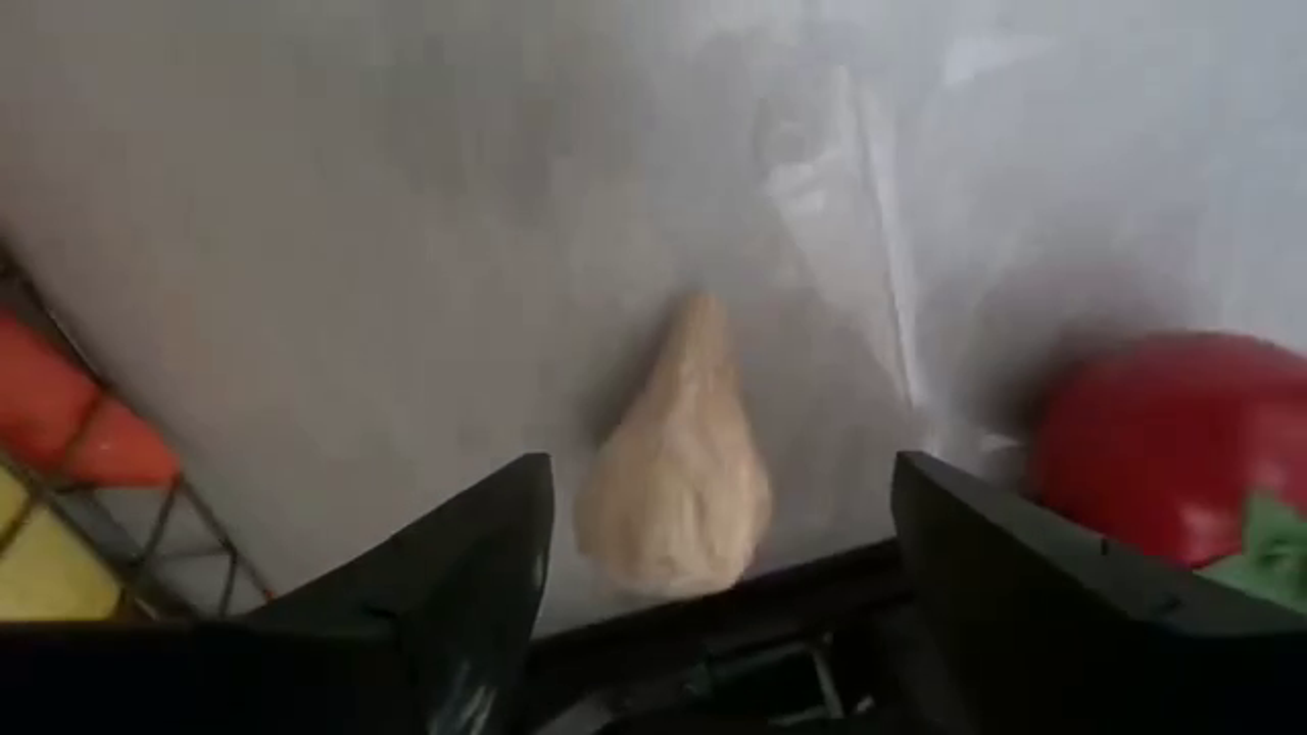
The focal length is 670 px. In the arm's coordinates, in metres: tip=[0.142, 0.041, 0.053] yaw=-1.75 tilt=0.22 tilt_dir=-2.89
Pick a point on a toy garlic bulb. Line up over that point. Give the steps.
Toy garlic bulb: at (674, 474)
Where the gripper would land: (691, 336)
Error right in the image ≈ -0.006 m
Error up in the image ≈ -0.022 m
Image right, in the arm's axes = (cos(yaw), sin(yaw)) = (cos(-1.75), sin(-1.75)) = (-0.178, -0.984)
Image up, in the arm's axes = (-sin(yaw), cos(yaw)) = (0.984, -0.178)
Move = error right * image right + error up * image up = -0.006 * (-0.178, -0.984) + (-0.022) * (0.984, -0.178) = (-0.021, 0.010) m
Goal = tip + move = (0.142, 0.041) + (-0.021, 0.010) = (0.121, 0.051) m
Length of the move = sqrt((-0.021)^2 + 0.010^2) = 0.023 m
Lined up already (within 0.02 m)? 0.023 >= 0.02, so no
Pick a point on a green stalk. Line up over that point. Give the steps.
Green stalk: at (1275, 556)
Where the gripper would land: (691, 336)
Error right in the image ≈ 0.119 m
Error up in the image ≈ -0.032 m
Image right, in the arm's axes = (cos(yaw), sin(yaw)) = (cos(-1.75), sin(-1.75)) = (-0.178, -0.984)
Image up, in the arm's axes = (-sin(yaw), cos(yaw)) = (0.984, -0.178)
Move = error right * image right + error up * image up = 0.119 * (-0.178, -0.984) + (-0.032) * (0.984, -0.178) = (-0.053, -0.111) m
Goal = tip + move = (0.142, 0.041) + (-0.053, -0.111) = (0.089, -0.070) m
Length of the move = sqrt((-0.053)^2 + (-0.111)^2) = 0.123 m
Lined up already (within 0.02 m)? 0.123 >= 0.02, so no
